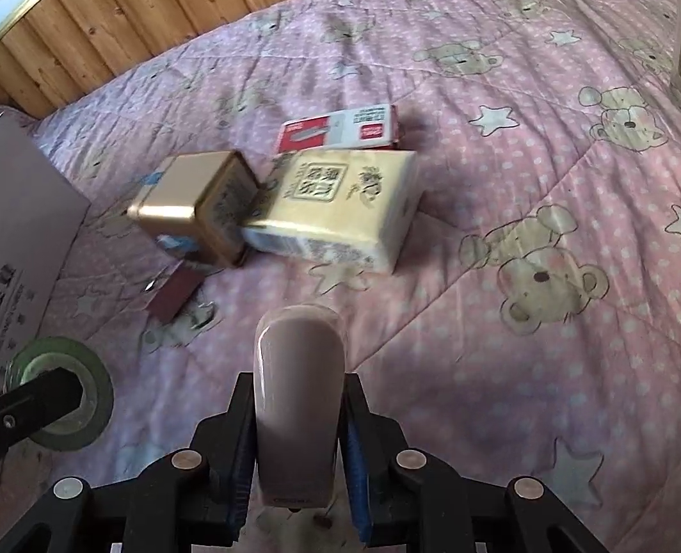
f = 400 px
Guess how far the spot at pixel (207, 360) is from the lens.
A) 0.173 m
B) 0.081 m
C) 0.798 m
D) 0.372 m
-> A
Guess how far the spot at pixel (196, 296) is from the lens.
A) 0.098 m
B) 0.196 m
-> B
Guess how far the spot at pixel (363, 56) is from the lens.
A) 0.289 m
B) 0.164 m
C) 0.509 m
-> A
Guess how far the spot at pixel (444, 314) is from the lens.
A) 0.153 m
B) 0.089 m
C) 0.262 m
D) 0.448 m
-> A
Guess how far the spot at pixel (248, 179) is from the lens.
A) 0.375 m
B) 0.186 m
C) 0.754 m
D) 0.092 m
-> B
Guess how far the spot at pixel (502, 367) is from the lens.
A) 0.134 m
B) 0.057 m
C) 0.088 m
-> A
